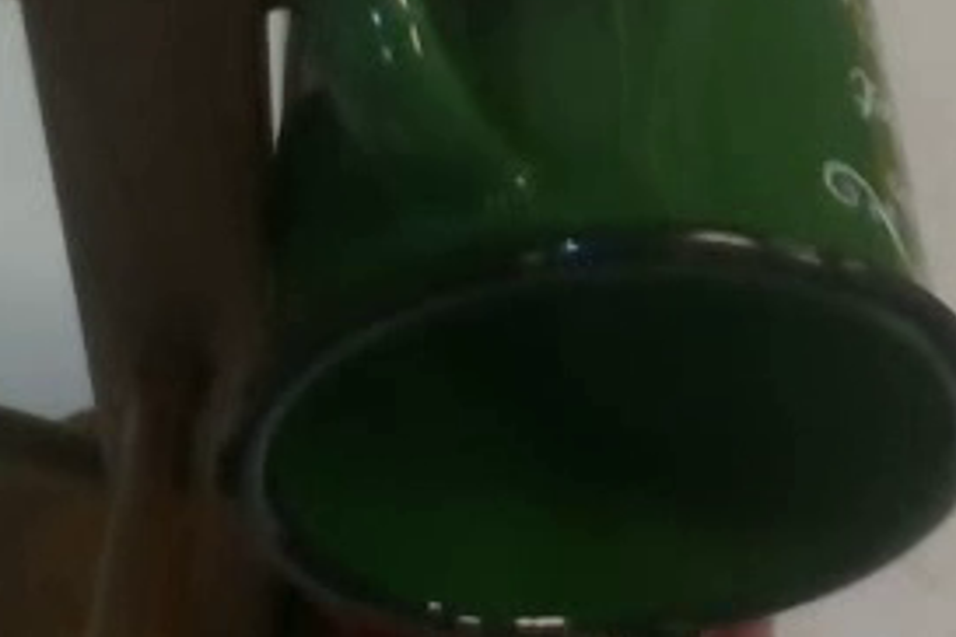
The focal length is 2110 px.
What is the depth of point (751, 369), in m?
0.29
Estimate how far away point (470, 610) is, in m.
0.27
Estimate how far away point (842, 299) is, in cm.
22.7
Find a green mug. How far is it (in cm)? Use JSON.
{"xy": [621, 376], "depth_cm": 29.6}
